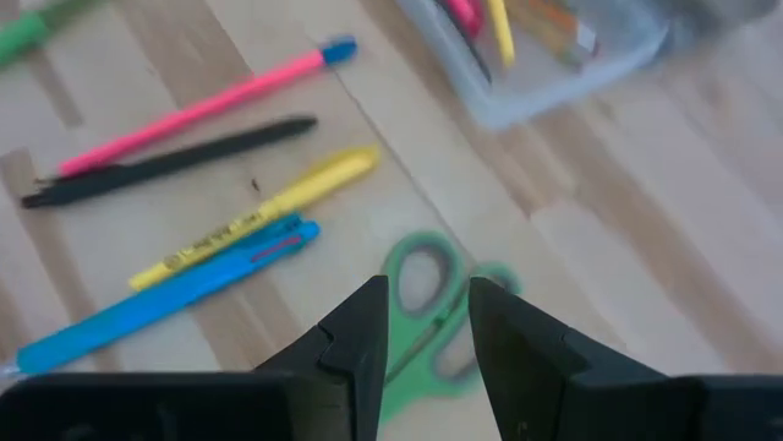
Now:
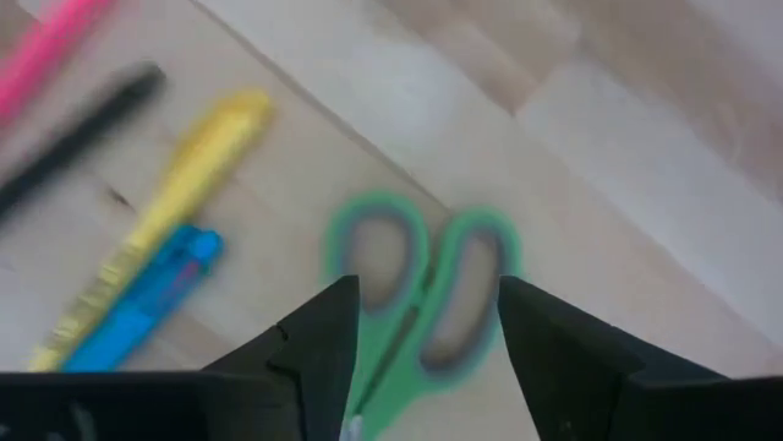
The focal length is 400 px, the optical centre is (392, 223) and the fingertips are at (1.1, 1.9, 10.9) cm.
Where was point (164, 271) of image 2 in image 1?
[274, 237]
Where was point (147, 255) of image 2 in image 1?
[265, 223]
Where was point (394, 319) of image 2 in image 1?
[423, 325]
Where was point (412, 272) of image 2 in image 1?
[444, 295]
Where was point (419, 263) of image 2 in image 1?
[450, 289]
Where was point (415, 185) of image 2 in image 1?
[455, 239]
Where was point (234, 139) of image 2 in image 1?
[346, 173]
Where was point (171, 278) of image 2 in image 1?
[277, 243]
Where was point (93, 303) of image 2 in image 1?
[214, 242]
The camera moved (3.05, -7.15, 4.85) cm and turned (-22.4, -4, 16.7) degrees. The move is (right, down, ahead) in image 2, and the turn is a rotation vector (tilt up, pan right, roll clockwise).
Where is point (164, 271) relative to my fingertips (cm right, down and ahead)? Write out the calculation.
Same point in image 1: (274, 237)
Lens distortion: small
Without the rotation = (274, 237) rotated by (22.4, 4, -16.7) degrees = (285, 109)
Parallax in y = 109 − 271 = -162 px
Pixels from centre = 109 − 223 = -114 px
Depth = (focal length × move down − pixels from centre × move ahead) ÷ parallax = (400 × (-7.15) − (-114) × 4.85) ÷ (-162) = (-2860 − (-552.9)) ÷ (-162) = -2307.1 ÷ (-162) = 14.2 cm
Right of the camera = (x − centre x) × depth ÷ focal length = (164 − 392) × 14.2 ÷ 400 = -8.1 cm
Down from the camera = (y − centre y) × depth ÷ focal length = (271 − 223) × 14.2 ÷ 400 = 1.7 cm
Offset = (right, down, depth) − fingertips = (-8.1, 1.7, 14.2) − (1.1, 1.9, 10.9) = (-9.2, -0.2, 3.3) cm
Between the fingers? no
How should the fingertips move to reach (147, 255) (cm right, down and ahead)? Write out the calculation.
Same point in image 1: (265, 223)
Lens distortion: small
Without the rotation = (265, 223) rotated by (22.4, 4, -16.7) degrees = (270, 98)
Parallax in y = 98 − 255 = -157 px
Pixels from centre = 98 − 223 = -125 px
Depth = (focal length × move down − pixels from centre × move ahead) ÷ parallax = (400 × (-7.15) − (-125) × 4.85) ÷ (-157) = (-2860 − (-606.25)) ÷ (-157) = -2253.75 ÷ (-157) = 14.4 cm
Right of the camera ≈ -9.0 cm
Down from the camera ≈ 1.2 cm
Offset = (right, down, depth) − fingertips = (-9.0, 1.2, 14.4) − (1.1, 1.9, 10.9) = (-10.1, -0.7, 3.5) cm
Between the fingers? no
